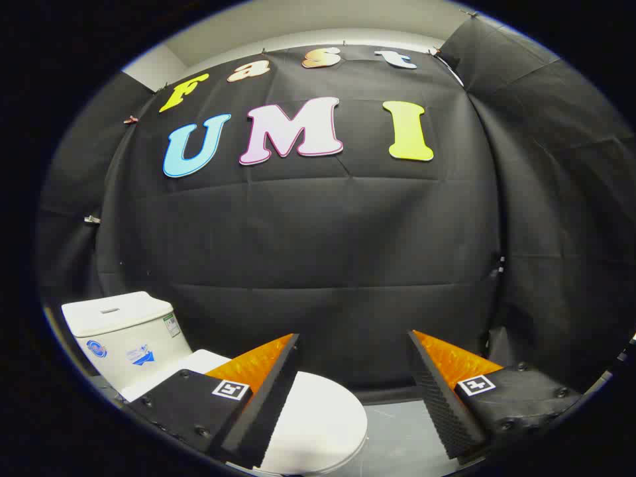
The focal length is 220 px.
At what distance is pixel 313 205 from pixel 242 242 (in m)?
0.266

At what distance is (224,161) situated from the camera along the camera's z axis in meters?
0.708

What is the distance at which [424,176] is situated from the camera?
25.46 inches

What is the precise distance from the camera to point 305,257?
668mm

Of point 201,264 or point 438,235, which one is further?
point 201,264

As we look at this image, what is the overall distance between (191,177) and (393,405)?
128.1 centimetres

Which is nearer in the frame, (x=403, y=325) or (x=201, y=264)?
(x=403, y=325)

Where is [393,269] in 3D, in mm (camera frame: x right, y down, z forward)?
(233, 110, 643)

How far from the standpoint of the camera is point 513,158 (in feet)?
1.611

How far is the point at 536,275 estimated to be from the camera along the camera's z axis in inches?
16.50

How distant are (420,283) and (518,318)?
17.12 inches

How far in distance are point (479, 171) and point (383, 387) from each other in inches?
41.18

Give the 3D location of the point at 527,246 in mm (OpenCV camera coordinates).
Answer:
(690, 20, 471)

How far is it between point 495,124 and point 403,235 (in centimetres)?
68.6

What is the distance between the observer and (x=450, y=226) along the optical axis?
0.630 metres

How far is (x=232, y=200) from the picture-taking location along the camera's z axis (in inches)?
27.44

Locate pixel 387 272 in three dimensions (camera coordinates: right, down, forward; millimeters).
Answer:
(214, 122, 644)

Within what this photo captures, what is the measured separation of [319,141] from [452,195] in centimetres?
50.8

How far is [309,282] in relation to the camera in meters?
0.663

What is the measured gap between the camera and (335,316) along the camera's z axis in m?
0.652
